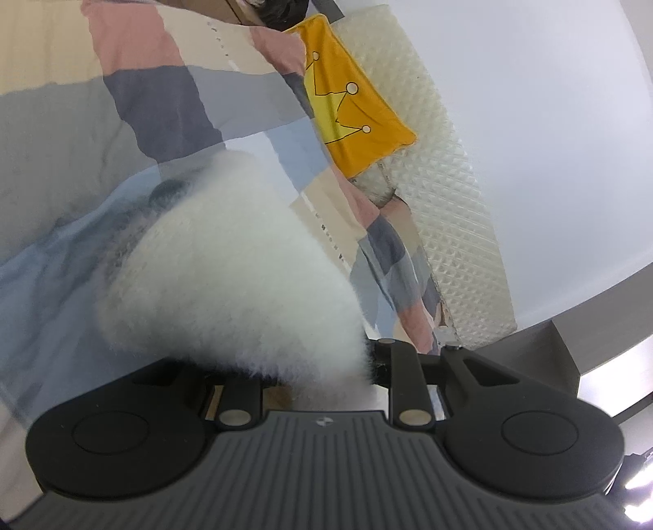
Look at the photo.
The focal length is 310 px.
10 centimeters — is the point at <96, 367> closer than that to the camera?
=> Nope.
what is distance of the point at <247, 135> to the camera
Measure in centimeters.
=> 53.5 centimeters.
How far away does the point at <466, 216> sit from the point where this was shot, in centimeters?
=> 126.6 centimeters.
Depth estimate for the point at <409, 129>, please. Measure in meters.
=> 1.095 meters.
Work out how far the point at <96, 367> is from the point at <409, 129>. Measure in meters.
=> 1.201 meters.
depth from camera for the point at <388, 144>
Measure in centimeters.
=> 109.3 centimeters.
